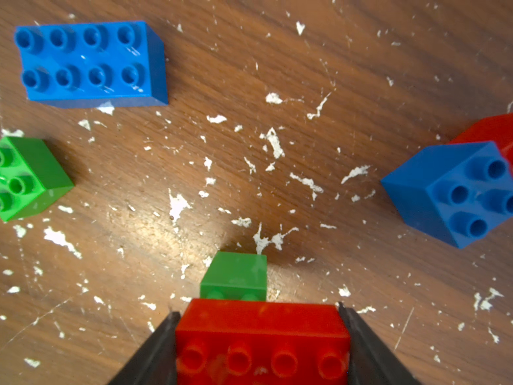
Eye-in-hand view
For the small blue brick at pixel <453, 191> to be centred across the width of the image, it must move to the left.
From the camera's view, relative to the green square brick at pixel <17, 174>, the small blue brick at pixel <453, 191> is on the right.
